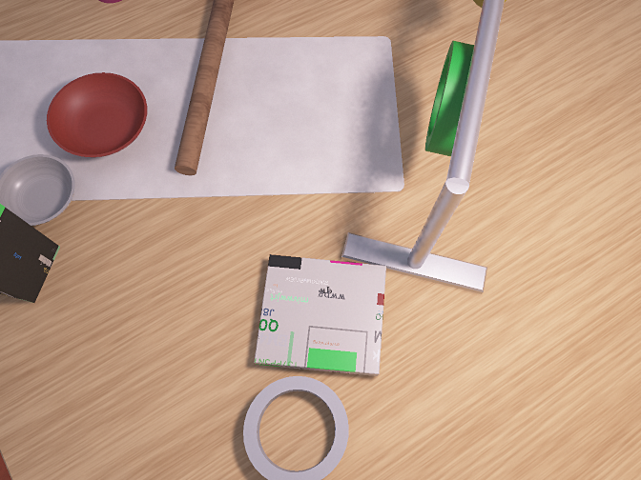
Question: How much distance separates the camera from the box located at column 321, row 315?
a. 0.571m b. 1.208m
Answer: a

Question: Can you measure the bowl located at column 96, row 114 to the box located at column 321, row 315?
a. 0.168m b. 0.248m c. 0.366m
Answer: c

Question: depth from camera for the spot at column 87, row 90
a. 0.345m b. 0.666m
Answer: b

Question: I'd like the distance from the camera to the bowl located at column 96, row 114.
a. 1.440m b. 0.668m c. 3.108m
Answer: b

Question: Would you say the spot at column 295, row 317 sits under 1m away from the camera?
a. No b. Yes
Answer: b

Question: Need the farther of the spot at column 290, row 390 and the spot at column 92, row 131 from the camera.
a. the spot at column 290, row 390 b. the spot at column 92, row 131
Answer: b

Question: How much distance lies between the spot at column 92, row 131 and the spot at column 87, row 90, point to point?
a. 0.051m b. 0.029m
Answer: a

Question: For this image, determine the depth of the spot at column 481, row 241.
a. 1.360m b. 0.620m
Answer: b

